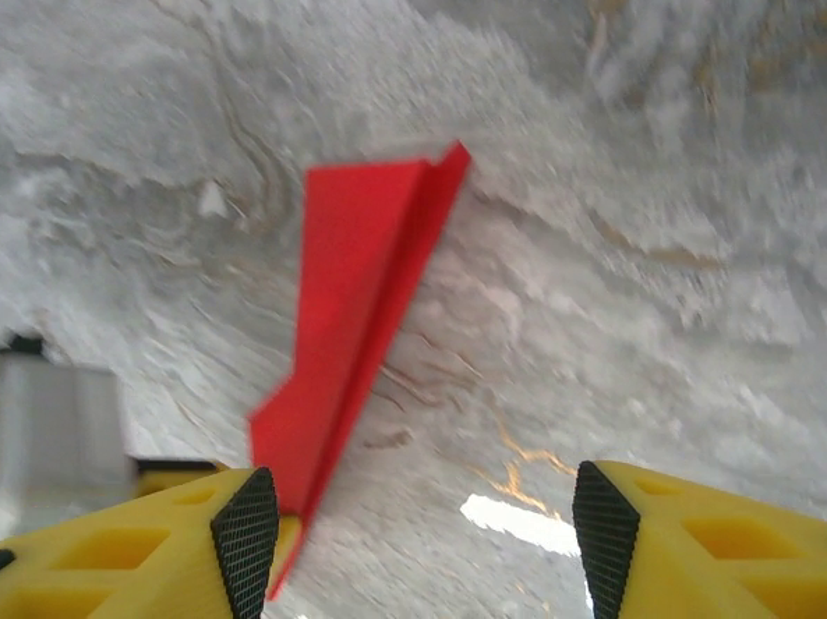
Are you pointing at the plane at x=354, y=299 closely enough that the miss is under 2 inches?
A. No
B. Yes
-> B
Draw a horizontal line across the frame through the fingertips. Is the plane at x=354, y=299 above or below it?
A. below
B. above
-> B
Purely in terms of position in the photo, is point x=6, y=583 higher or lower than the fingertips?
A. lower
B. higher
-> A
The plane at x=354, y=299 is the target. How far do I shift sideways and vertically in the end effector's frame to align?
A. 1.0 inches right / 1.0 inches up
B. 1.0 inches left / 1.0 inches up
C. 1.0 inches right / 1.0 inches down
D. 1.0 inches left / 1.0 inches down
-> D
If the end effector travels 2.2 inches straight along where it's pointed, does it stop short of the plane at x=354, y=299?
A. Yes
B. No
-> A
